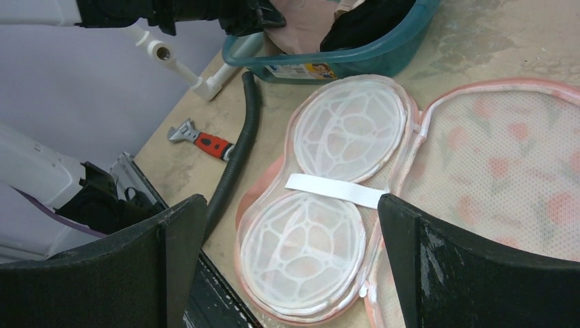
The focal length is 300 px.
**Question:** Need the left-right offset of the white strap at (x=349, y=191) wrt the fingertips.
**Answer:** That's 63 millimetres right.

**Question:** Could you say whether the red-handled wrench at (x=216, y=146) or the black hose at (x=218, y=204) is closer to the end effector tips?
**Answer:** The black hose is the closer one.

**Question:** Along the viewing direction, how far away is the white strap at (x=349, y=191)?
**Answer:** I'd estimate 344 millimetres.

